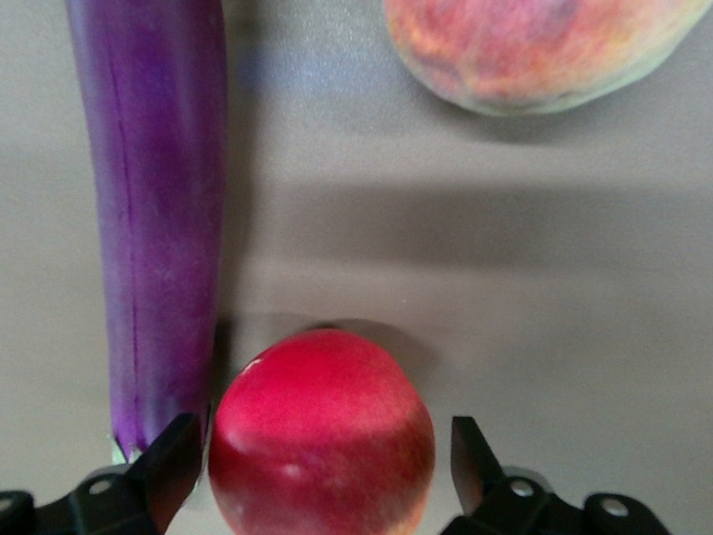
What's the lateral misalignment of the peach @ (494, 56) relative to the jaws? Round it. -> 4 cm right.
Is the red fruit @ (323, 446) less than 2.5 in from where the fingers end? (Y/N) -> Y.
